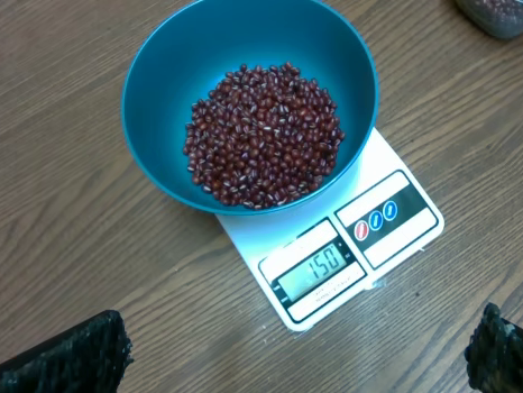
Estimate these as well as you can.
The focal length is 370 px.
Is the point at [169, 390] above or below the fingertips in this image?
below
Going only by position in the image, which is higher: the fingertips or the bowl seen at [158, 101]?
the bowl seen at [158, 101]
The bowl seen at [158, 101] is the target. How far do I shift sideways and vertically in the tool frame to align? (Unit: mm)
110 millimetres left and 21 millimetres up
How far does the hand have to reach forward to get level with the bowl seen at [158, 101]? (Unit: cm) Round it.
approx. 21 centimetres
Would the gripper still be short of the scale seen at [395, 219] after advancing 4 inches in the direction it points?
yep
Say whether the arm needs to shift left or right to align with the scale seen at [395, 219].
right
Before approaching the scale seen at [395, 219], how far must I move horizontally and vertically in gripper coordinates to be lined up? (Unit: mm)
73 millimetres right and 70 millimetres down
